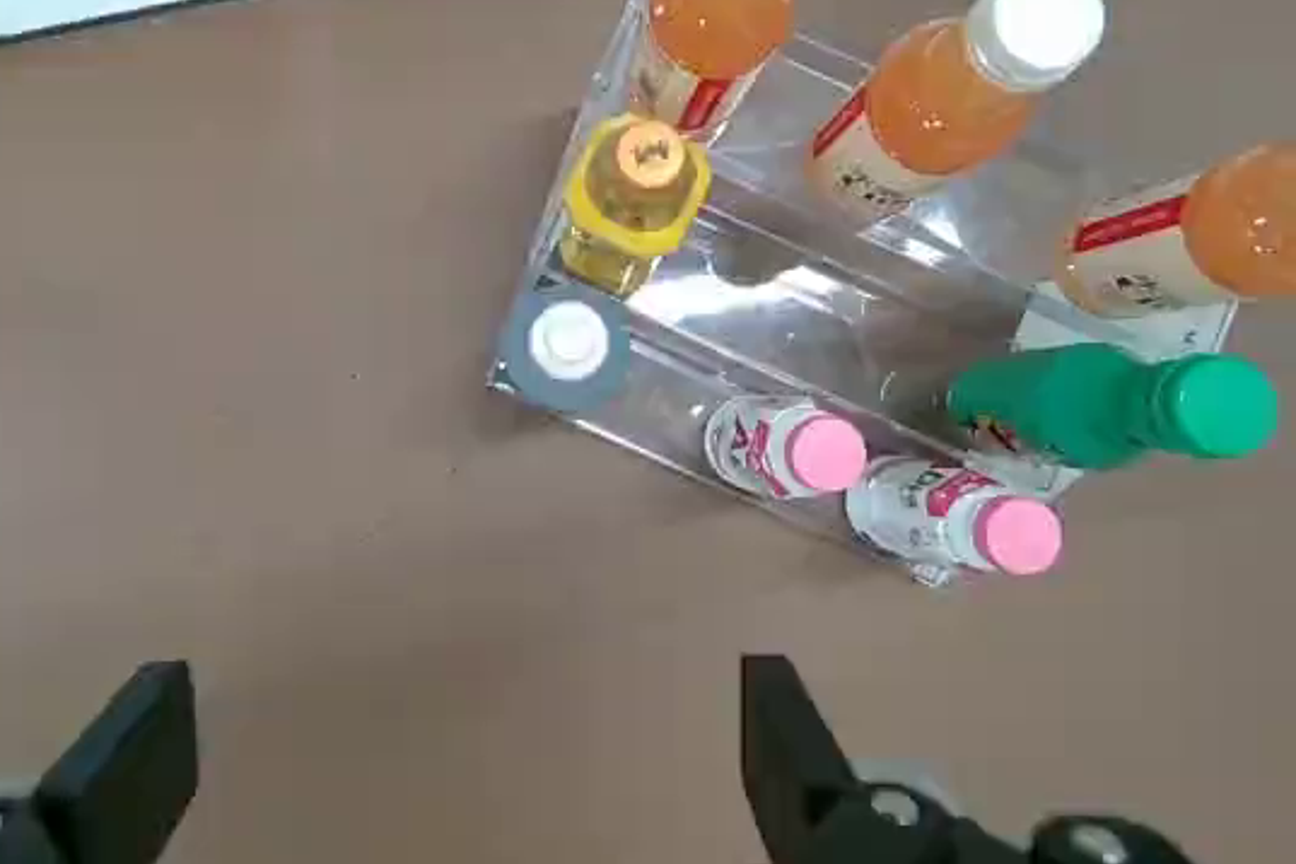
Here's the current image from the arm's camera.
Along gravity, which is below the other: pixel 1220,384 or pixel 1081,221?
pixel 1081,221
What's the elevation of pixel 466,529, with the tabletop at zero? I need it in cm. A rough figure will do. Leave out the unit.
0
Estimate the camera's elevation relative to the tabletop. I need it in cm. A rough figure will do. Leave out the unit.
69
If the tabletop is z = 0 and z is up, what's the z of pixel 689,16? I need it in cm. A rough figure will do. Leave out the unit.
32
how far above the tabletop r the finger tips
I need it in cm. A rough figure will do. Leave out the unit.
53
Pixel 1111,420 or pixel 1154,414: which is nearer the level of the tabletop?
pixel 1111,420
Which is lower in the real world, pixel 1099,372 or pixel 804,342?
pixel 804,342
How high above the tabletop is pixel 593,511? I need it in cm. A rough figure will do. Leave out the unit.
0
